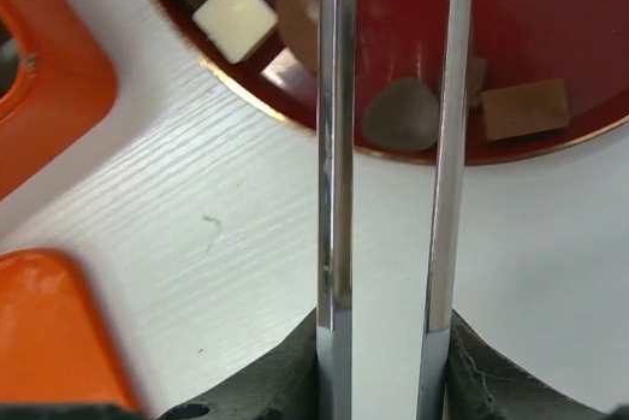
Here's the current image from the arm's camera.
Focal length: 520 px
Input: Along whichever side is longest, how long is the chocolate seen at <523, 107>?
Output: Approximately 3.6 centimeters.
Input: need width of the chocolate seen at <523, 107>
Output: Maybe 2.1 centimeters.
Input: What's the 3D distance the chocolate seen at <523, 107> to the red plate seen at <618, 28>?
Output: They're about 6.0 centimeters apart.
